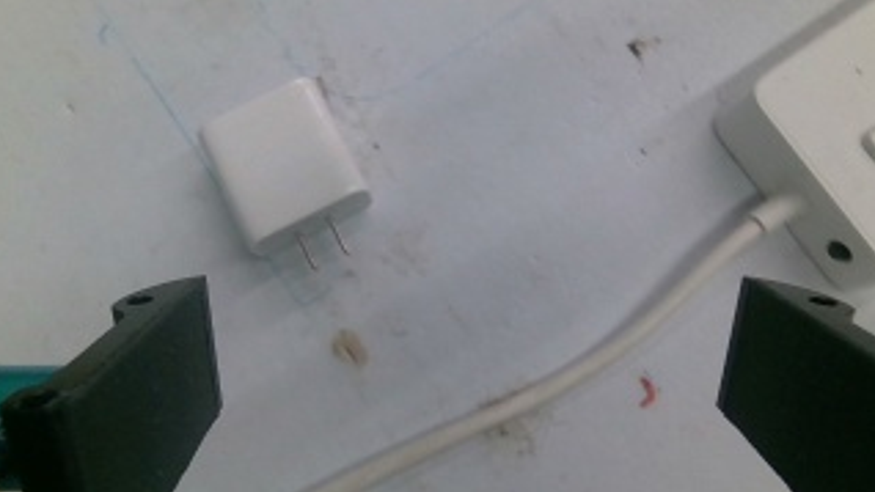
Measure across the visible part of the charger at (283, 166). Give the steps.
Actual span ≈ 5.2 cm
Opposite edges: (252, 99), (314, 231)
Span in pixels = √((314 - 252)² + (231 - 99)²) = 146 px
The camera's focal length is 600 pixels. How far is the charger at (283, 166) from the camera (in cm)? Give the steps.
Depth = focal length × actual span / span in pixels = 600 × 5.2 / 146 = 21.4 cm
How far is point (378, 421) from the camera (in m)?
0.224
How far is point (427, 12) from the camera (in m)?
0.243
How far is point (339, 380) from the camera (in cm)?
22.6
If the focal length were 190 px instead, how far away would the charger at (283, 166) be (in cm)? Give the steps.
Depth = focal length × actual span / span in pixels = 190 × 5.2 / 146 = 6.8 cm
